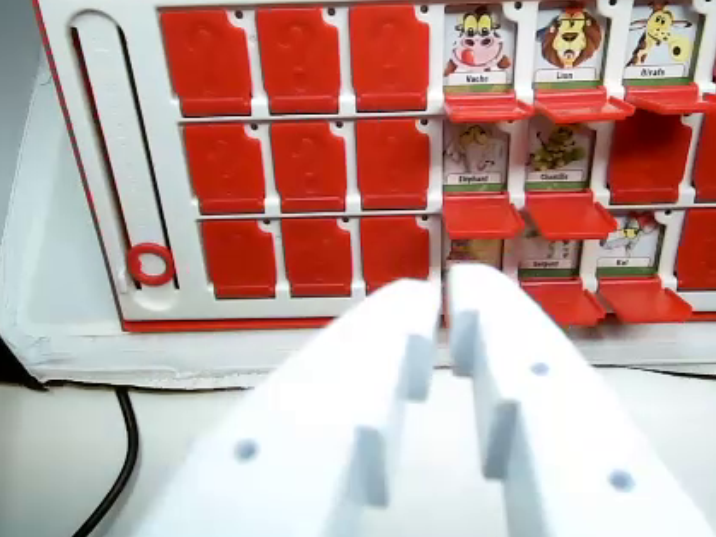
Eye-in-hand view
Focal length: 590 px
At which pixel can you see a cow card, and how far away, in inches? x=479, y=43, 7.9 in
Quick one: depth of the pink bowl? can't see any pink bowl
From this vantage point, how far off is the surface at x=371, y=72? 7.9 in
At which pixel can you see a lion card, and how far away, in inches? x=568, y=40, 7.8 in
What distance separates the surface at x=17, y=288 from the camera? 10.8 in
